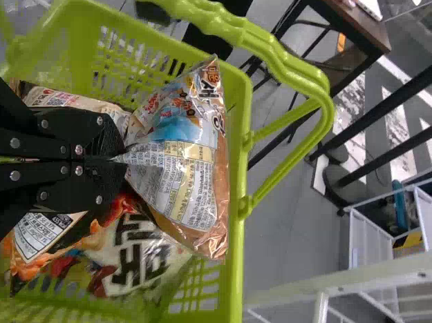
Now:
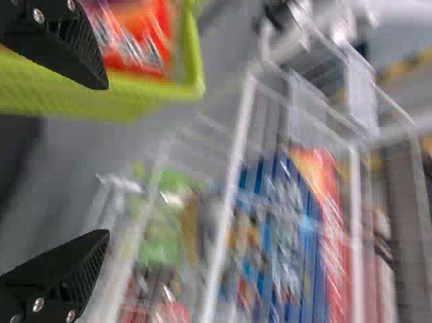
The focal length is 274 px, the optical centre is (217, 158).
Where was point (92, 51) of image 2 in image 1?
moved
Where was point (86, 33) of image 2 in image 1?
moved
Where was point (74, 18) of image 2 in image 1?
on the gripper
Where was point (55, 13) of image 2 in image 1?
on the gripper
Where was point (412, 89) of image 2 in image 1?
out of view
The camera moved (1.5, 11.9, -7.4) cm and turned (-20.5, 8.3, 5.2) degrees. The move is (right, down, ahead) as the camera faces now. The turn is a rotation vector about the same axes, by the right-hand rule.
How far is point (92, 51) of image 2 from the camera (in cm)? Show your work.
Match in image 1: it moved, so can't triangulate
Depth ≈ 13.4 cm
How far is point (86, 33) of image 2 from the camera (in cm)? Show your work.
Match in image 1: it moved, so can't triangulate
Depth ≈ 12.6 cm
